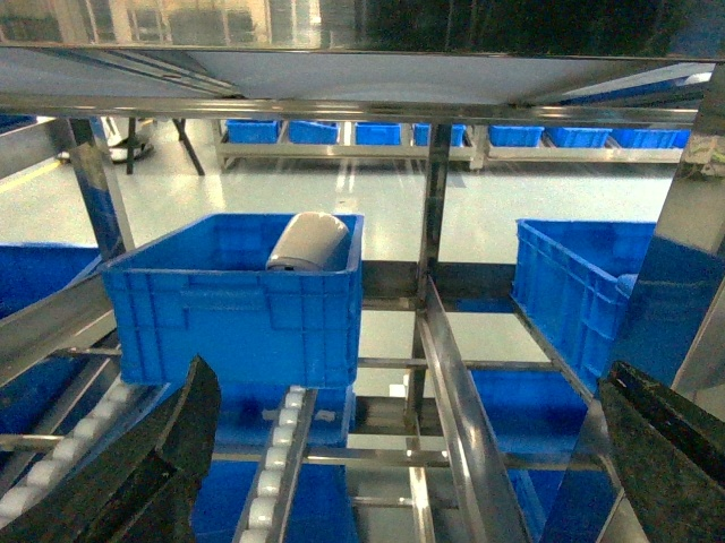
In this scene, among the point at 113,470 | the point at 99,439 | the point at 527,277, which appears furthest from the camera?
the point at 527,277

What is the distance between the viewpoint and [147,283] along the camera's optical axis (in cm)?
55.6

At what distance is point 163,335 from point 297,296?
0.606 feet

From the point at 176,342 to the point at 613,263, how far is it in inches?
33.65

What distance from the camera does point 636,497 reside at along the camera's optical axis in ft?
0.286

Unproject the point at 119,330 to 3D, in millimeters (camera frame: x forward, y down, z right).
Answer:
(580, 64, -327)

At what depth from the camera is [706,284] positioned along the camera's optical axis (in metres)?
0.157

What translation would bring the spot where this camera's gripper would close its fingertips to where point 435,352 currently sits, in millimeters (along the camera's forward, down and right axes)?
(617, 89, 87)

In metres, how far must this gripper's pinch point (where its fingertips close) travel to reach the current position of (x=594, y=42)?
0.107

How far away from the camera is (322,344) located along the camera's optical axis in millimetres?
587

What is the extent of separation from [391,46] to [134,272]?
52.0 centimetres

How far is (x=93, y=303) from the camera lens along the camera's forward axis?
882 mm

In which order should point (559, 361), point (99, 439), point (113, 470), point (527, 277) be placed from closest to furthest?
1. point (113, 470)
2. point (99, 439)
3. point (559, 361)
4. point (527, 277)

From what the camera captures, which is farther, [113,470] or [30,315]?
[30,315]

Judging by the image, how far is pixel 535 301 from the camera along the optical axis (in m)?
0.844

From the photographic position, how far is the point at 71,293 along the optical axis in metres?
0.834

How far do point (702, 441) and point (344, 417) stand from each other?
0.908 meters

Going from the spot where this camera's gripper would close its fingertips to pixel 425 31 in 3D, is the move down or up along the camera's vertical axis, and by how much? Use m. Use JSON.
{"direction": "up", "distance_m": 0.095}

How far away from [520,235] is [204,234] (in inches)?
24.79

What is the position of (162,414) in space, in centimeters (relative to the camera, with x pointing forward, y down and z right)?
(8.1, 2.4, -3.8)

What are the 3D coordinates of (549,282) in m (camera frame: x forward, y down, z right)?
(0.769, 0.001, 0.296)

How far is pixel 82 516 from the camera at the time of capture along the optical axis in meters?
0.064

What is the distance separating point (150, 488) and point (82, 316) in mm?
929

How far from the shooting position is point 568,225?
3.091 feet

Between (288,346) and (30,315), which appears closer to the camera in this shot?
(288,346)

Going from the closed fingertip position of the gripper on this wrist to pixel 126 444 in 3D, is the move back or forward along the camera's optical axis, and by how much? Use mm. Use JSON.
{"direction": "back", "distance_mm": 25}

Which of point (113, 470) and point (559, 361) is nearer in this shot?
point (113, 470)
